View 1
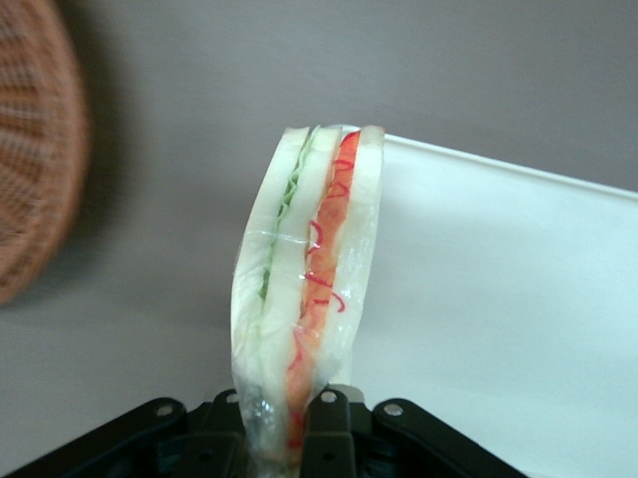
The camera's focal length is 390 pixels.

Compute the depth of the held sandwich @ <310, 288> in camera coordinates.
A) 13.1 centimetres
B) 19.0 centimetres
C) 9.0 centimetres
A) 13.1 centimetres
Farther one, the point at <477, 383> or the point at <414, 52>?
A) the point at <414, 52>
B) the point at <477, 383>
B) the point at <477, 383>
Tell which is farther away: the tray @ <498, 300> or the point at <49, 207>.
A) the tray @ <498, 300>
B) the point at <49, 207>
A) the tray @ <498, 300>
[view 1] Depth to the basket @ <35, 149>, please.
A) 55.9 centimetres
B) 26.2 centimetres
B) 26.2 centimetres
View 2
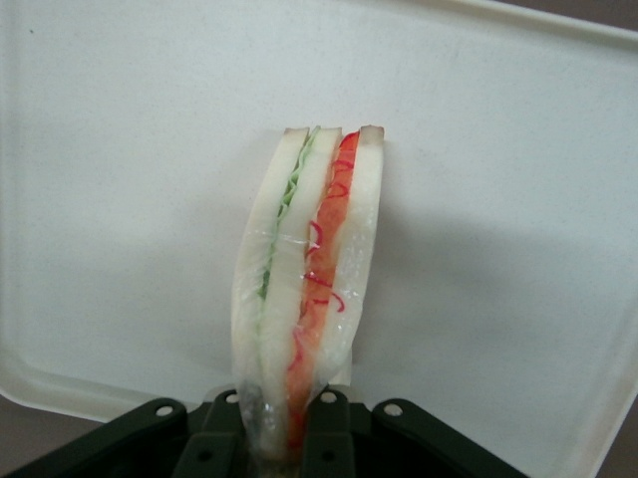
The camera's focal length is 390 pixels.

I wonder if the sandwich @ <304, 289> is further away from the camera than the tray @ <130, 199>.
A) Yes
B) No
B) No
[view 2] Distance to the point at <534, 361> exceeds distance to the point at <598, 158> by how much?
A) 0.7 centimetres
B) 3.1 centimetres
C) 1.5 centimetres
B) 3.1 centimetres
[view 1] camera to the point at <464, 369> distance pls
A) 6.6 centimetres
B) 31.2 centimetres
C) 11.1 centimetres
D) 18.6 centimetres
B) 31.2 centimetres
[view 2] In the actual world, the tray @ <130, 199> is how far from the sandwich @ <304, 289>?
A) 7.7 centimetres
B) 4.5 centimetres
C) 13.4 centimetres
C) 13.4 centimetres
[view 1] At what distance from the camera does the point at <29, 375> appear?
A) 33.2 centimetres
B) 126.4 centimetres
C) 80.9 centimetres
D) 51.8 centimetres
A) 33.2 centimetres
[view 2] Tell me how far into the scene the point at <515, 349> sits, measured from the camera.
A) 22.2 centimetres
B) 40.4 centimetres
A) 22.2 centimetres
